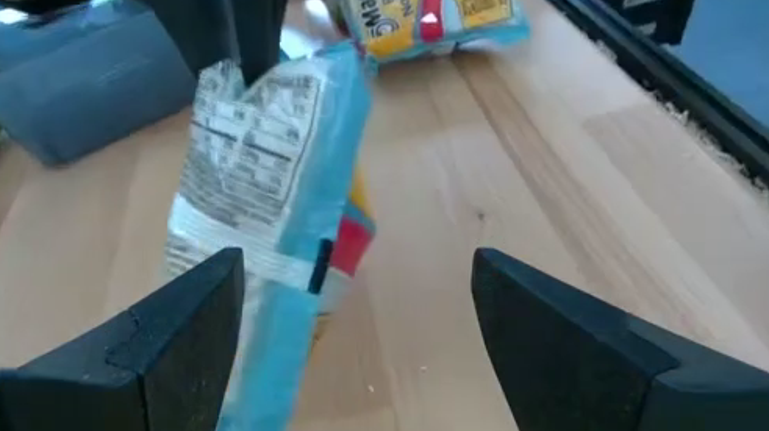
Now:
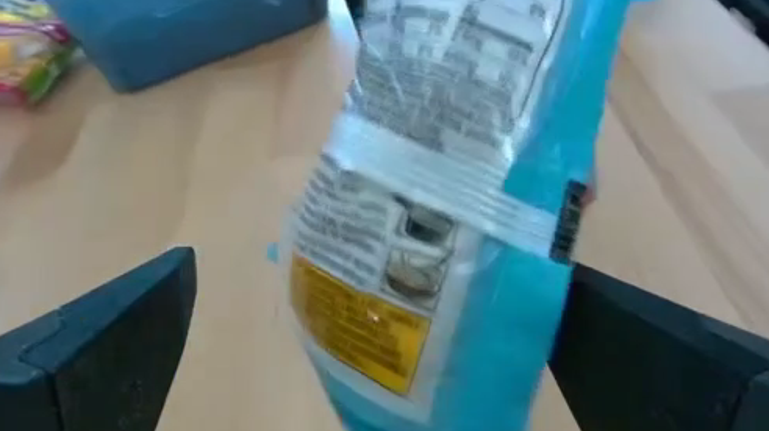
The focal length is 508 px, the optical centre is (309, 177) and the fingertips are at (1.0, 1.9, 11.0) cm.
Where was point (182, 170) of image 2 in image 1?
[109, 240]
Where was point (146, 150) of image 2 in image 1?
[74, 223]
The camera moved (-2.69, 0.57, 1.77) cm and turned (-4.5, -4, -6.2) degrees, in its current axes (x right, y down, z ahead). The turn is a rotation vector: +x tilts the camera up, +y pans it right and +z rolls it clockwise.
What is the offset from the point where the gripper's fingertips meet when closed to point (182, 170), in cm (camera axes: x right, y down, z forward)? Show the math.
Match in image 1: (109, 240)
Lens distortion: small
Without the rotation = (109, 240) rotated by (4.5, 4, 6.2) degrees = (146, 179)
Parallax in x = 146 - 182 = -36 px
Pixels from centre = 146 - 309 = -163 px
Depth = (focal length × move right - pixels from centre × move ahead) / parallax = (508 × (-2.69) - (-163) × 1.77) / (-36) = (-1366.52 - (-288.51)) / (-36) = -1078.01 / (-36) = 29.9 cm
Right of the camera = (x - centre x) × depth / focal length = (182 - 309) × 29.9 / 508 = -7.5 cm
Down from the camera = (y - centre y) × depth / focal length = (170 - 177) × 29.9 / 508 = -0.4 cm
From the fingertips = (right, down, depth) - fingertips = (-7.5, -0.4, 29.9) - (1.0, 1.9, 11.0) = (-8.5, -2.3, 18.9) cm
Between the fingers? no
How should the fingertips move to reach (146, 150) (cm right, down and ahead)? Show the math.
Match in image 1: (74, 223)
Lens distortion: small
Without the rotation = (74, 223) rotated by (4.5, 4, 6.2) degrees = (115, 159)
Parallax in x = 115 - 146 = -31 px
Pixels from centre = 115 - 309 = -194 px
Depth = (focal length × move right - pixels from centre × move ahead) / parallax = (508 × (-2.69) - (-194) × 1.77) / (-31) = (-1366.52 - (-343.38)) / (-31) = -1023.14 / (-31) = 33.0 cm
Right of the camera = (x - centre x) × depth / focal length = (146 - 309) × 33.0 / 508 = -10.6 cm
Down from the camera = (y - centre y) × depth / focal length = (150 - 177) × 33.0 / 508 = -1.8 cm
From the fingertips = (right, down, depth) - fingertips = (-10.6, -1.8, 33.0) - (1.0, 1.9, 11.0) = (-11.6, -3.7, 22.0) cm
Between the fingers? no
